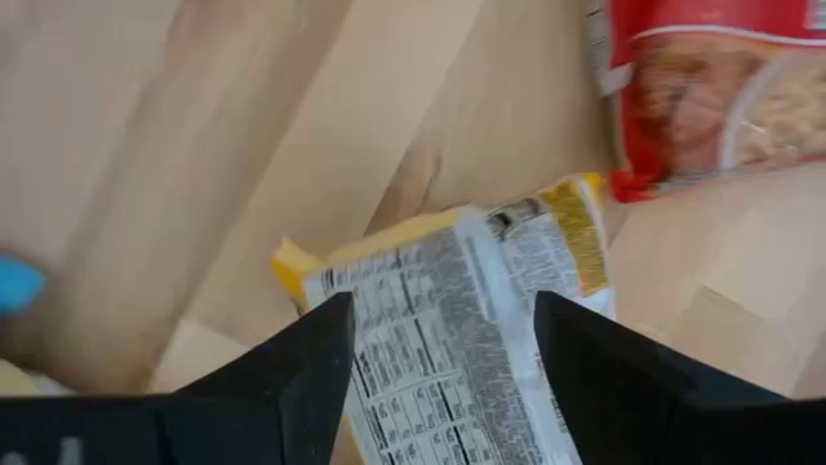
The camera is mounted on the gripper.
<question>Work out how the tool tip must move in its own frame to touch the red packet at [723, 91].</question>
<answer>Right by 0.086 m, then up by 0.052 m, then forward by 0.040 m</answer>
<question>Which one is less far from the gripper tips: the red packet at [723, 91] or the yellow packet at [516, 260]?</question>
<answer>The yellow packet</answer>
